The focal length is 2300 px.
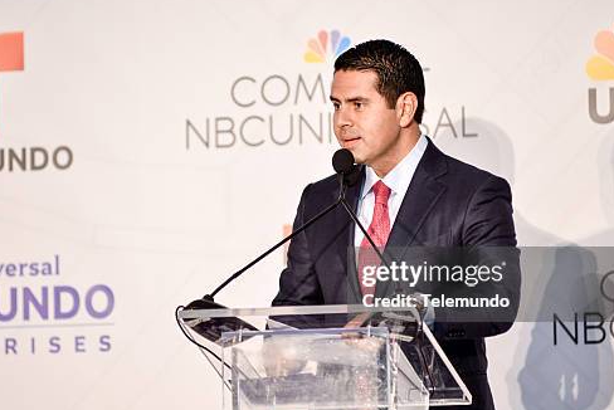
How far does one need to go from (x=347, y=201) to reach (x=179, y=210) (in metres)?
0.92

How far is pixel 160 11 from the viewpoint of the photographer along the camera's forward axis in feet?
32.9

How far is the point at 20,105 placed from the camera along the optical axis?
33.3 ft

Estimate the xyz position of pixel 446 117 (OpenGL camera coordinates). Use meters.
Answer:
(0.58, 0.36, -9.51)

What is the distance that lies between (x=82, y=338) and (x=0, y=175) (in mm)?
838

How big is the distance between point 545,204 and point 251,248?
1.26 meters

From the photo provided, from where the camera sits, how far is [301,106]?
9749 millimetres

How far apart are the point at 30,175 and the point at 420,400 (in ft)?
13.8

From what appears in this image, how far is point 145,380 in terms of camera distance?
384 inches

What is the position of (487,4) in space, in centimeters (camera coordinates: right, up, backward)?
(75, 84, -957)

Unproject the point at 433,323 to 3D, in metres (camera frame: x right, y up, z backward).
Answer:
(0.50, -0.47, -9.00)

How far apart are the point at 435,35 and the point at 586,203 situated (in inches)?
38.6

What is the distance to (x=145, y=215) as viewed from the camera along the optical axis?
32.3 feet

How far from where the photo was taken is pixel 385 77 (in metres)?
9.33

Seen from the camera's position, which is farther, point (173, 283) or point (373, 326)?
point (173, 283)

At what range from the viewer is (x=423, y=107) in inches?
372

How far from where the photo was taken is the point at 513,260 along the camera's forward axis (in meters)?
9.12

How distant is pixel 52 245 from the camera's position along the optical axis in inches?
393

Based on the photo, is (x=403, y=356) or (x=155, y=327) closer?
(x=403, y=356)

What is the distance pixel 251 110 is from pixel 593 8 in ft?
4.98

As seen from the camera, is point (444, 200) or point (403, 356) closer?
point (403, 356)
